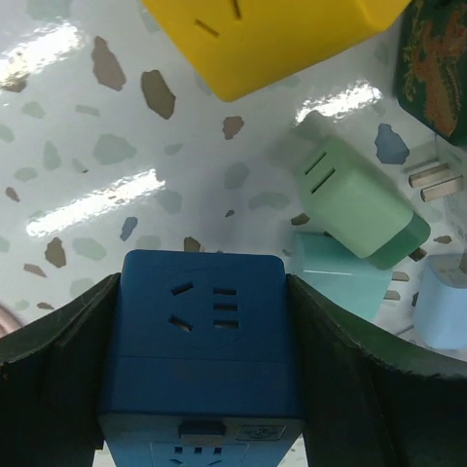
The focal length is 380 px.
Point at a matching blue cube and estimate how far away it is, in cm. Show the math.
Pixel: (202, 391)
Edge pixels: (108, 358), (296, 358)
Size in pixels = 296 - 108 = 188 px
Actual size ≈ 5.4 cm
Distance from the camera = focal length · actual size / size in pixels = 380 · 5.4 / 188 = 10.9 cm
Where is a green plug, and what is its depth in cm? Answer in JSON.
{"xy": [356, 203], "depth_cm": 13.8}
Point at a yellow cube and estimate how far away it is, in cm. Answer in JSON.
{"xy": [243, 46], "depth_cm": 9.6}
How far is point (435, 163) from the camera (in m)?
0.17
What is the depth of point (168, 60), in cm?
15.3
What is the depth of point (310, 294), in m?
0.12
